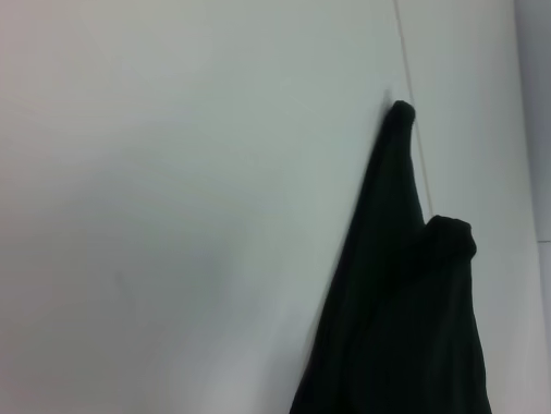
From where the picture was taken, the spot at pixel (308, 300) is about 22.7 cm away.
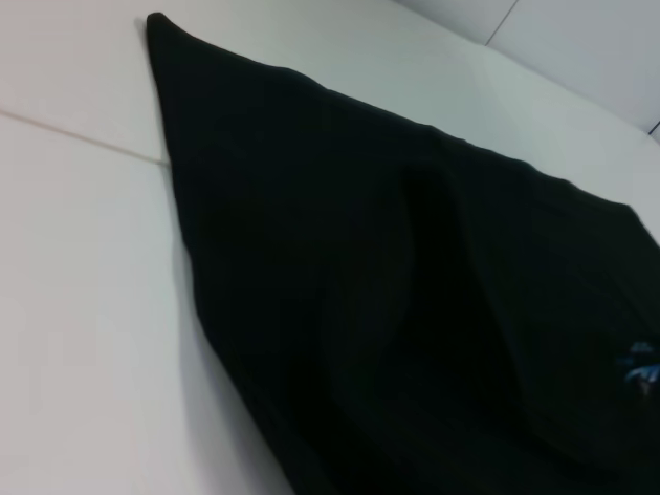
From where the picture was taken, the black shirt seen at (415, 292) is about 34.7 cm away.
